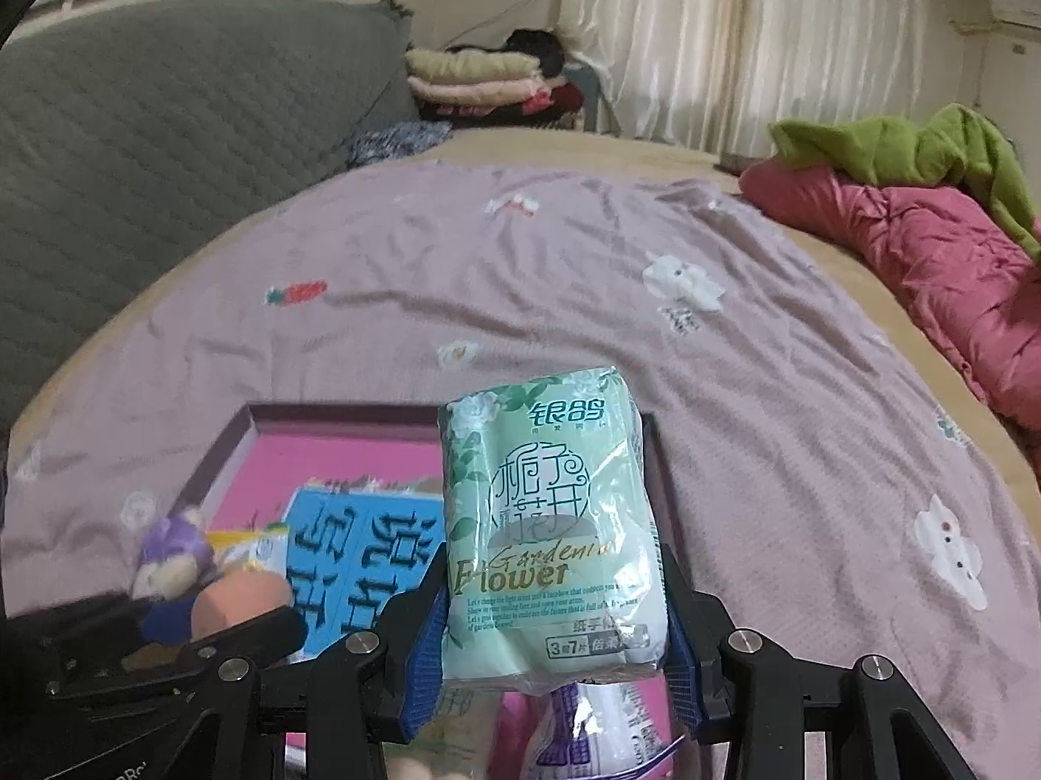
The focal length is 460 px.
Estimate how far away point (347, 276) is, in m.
0.45
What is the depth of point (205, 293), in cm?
43.0
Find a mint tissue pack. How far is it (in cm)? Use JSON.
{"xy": [552, 543], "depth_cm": 9.4}
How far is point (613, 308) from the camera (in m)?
0.42
